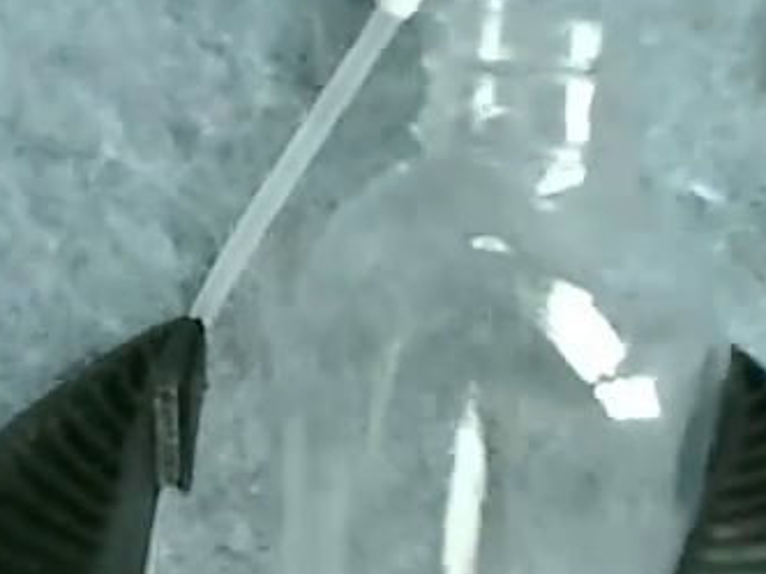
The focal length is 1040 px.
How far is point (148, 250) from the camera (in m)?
0.122
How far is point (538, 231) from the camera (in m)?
0.123
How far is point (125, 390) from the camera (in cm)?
11.0
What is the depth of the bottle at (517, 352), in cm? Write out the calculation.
Physical span ~ 5.4 cm
Edges: (273, 352), (723, 352)
Span in the image = 723 - 273 = 450 px
Depth = focal length * physical span / span in the image = 1040 * 5.4 / 450 = 12.5 cm
